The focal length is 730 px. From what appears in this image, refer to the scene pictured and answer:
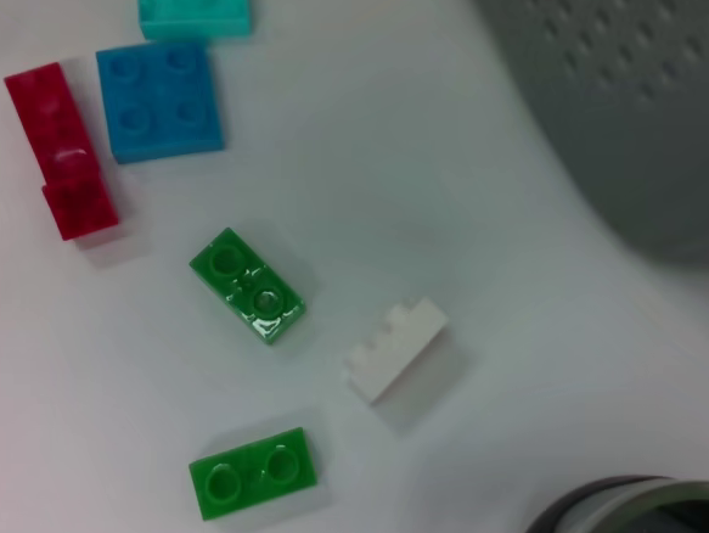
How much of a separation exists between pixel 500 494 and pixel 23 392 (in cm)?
13.7

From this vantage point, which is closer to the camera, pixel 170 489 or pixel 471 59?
pixel 170 489

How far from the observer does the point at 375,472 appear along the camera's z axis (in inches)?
8.24

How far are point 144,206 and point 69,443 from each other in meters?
0.070

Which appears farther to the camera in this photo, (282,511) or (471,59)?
(471,59)

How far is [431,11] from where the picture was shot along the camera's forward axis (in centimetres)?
24.3

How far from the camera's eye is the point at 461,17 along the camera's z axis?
243 millimetres

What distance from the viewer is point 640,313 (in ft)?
0.745

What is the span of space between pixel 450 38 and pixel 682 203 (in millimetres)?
96

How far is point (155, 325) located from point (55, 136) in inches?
2.38

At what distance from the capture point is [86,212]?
0.692ft

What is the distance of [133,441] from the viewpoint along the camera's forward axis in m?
0.205

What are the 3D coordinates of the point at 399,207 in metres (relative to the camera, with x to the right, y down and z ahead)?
(0.014, -0.018, 0.228)

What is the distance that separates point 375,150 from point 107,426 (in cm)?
11.3

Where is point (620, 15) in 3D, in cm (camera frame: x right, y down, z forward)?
(6.0, -5.7, 16.9)

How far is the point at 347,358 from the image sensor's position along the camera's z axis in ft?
0.708

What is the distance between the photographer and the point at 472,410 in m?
0.216

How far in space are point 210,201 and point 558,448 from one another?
0.126 meters

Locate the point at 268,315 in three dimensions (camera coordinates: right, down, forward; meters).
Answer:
(-0.024, 0.014, 0.208)

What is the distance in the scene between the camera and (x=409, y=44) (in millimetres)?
240
